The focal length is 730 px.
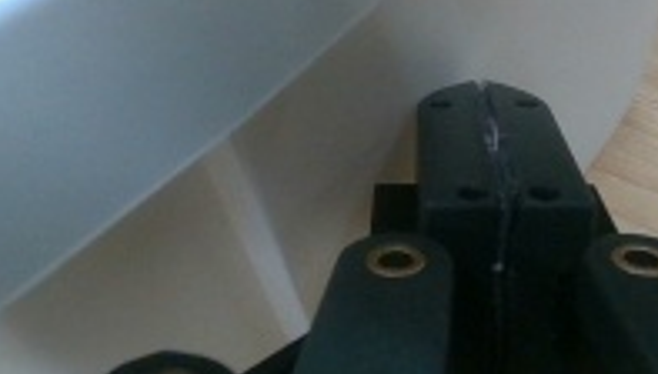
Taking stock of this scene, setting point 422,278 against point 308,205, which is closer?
point 422,278

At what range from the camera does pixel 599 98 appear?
171 millimetres

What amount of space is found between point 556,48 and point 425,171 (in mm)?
65

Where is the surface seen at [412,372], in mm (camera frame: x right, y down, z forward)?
(7, 15, 59)

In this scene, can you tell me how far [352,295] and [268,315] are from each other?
0.104 feet

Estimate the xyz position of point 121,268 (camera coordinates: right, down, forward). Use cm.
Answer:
(-2.0, 0.8, 7.5)

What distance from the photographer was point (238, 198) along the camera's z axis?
0.081 meters

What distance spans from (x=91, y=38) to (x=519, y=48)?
8.1cm

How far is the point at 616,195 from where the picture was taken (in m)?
0.179

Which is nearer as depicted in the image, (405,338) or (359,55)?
(405,338)

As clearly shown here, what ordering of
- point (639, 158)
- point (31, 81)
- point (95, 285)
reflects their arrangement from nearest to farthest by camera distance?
1. point (31, 81)
2. point (95, 285)
3. point (639, 158)

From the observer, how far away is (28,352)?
0.240 ft

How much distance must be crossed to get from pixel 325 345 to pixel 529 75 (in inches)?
3.28

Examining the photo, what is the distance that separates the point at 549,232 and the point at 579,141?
4.17 inches

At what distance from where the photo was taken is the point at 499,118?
93 millimetres

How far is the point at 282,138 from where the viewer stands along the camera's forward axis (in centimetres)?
8.1

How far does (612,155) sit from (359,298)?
0.141m

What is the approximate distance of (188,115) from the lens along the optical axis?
0.205 ft

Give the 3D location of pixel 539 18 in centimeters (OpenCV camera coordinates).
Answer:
(3.5, -2.8, 11.7)

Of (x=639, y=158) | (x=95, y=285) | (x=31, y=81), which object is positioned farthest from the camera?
(x=639, y=158)

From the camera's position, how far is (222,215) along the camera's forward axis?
8.2cm

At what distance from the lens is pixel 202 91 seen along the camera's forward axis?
2.45 inches

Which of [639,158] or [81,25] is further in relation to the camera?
[639,158]
